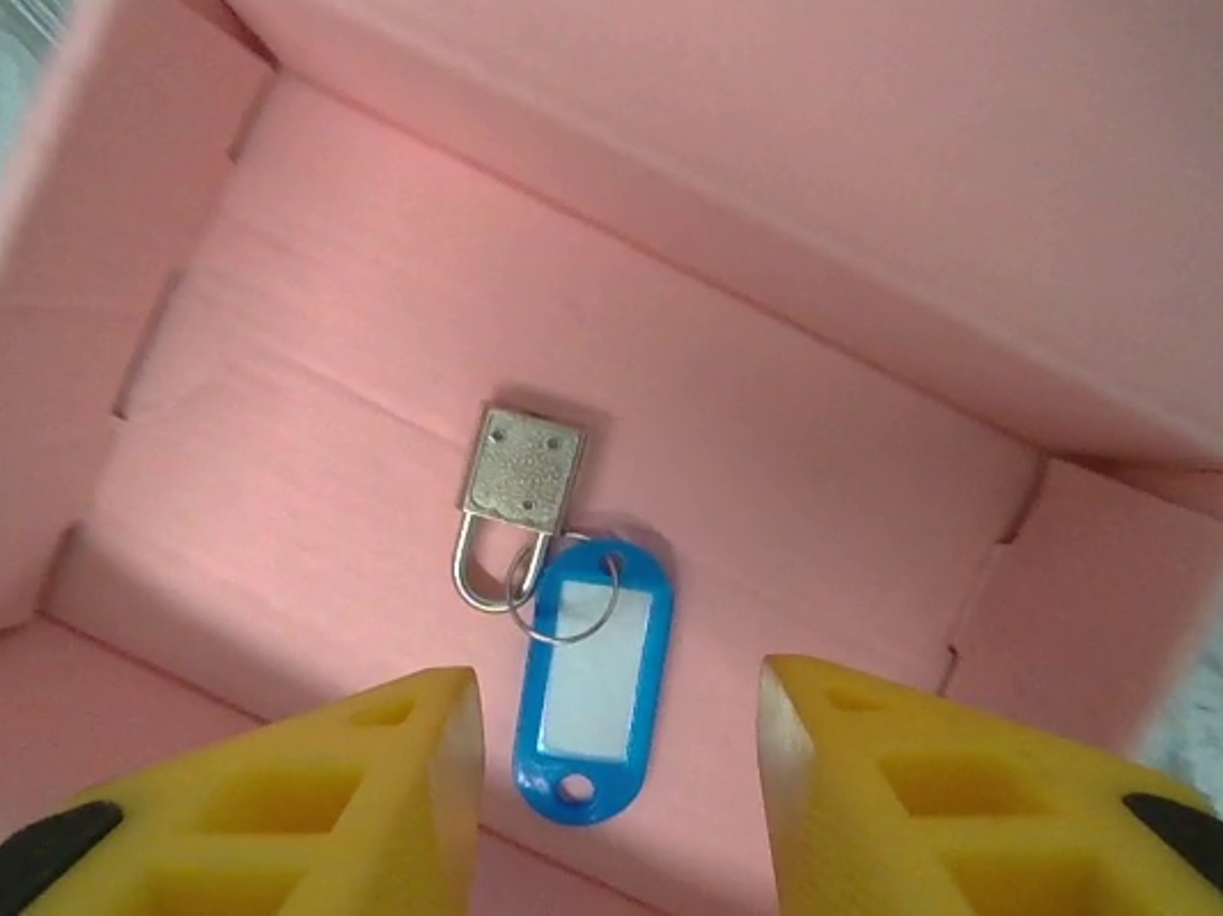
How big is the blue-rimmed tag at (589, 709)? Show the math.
Real span ≈ 4.9 cm
Edges: (573, 825), (613, 541)
Span in the image = √((613 − 573)² + (825 − 541)²) = 287 px
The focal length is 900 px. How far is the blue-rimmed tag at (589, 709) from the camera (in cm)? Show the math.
Depth = focal length × real span ÷ span in the image = 900 × 4.9 ÷ 287 = 15.4 cm
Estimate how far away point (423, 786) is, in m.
0.069
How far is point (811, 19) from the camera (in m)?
0.091
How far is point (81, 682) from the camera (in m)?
0.141
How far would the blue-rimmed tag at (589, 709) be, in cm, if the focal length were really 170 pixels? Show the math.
Depth = focal length × real span ÷ span in the image = 170 × 4.9 ÷ 287 = 2.9 cm
